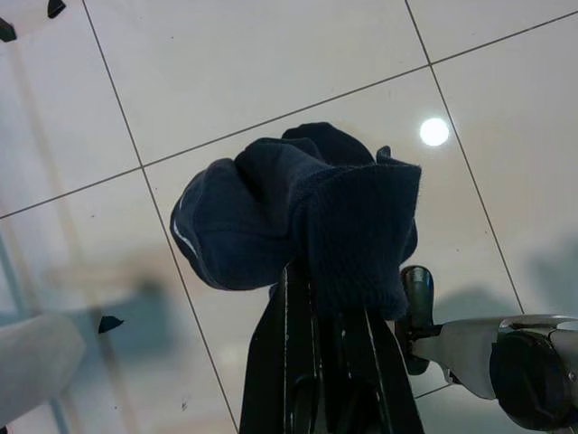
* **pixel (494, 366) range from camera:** 37 centimeters
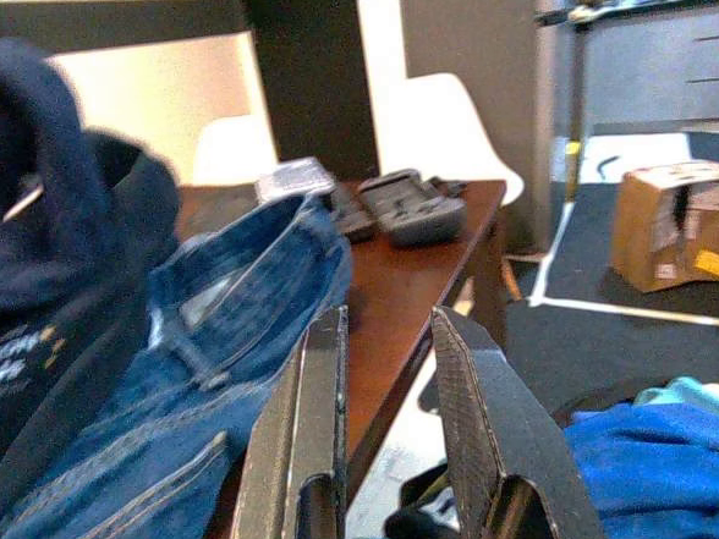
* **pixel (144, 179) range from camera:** 29 centimeters
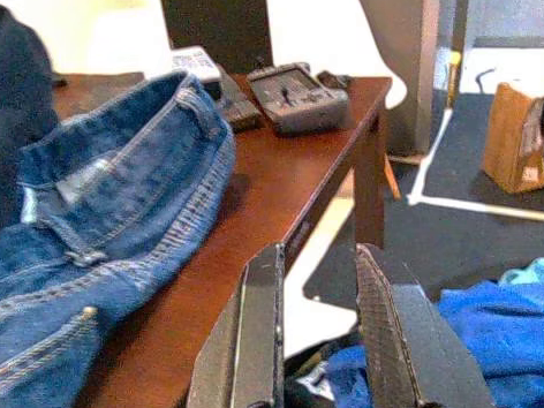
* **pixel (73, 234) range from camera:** 29 centimeters
